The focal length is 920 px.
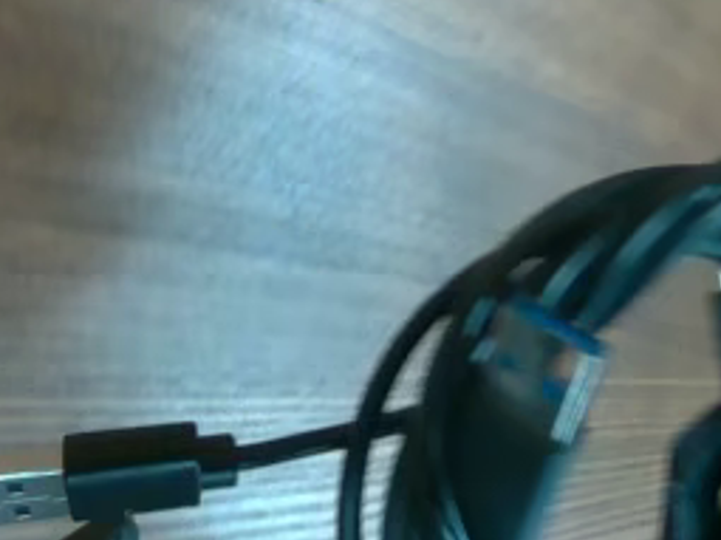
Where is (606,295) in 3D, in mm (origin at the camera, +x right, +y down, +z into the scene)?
(35, 4, 127)

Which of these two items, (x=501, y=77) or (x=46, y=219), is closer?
(x=46, y=219)

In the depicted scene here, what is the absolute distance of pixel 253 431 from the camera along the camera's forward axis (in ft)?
1.02

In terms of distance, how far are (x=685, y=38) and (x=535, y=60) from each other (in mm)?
99

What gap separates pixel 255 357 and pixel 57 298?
7.2 cm

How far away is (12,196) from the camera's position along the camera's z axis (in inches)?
8.87

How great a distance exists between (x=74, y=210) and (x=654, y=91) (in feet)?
0.83

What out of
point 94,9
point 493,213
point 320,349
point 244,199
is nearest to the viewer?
point 94,9

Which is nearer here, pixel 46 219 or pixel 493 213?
pixel 46 219

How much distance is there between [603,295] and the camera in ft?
0.42

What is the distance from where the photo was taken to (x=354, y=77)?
0.905 ft

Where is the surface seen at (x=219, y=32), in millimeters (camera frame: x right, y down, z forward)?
(-36, -62, 242)

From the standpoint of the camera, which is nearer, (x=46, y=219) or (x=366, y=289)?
(x=46, y=219)

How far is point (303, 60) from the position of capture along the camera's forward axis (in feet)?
0.86

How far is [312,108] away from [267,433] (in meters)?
0.11

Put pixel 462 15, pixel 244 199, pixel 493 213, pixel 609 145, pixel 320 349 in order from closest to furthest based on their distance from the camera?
1. pixel 244 199
2. pixel 462 15
3. pixel 320 349
4. pixel 493 213
5. pixel 609 145

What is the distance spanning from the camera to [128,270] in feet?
0.83

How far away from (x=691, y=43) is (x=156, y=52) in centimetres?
25.3

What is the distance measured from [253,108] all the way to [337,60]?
0.03 m

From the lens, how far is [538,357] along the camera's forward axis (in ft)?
0.41

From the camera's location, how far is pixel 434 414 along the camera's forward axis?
0.438ft

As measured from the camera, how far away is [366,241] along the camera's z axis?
0.31 meters

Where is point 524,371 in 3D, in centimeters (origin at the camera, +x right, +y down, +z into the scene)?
(2.3, 1.4, 12.7)
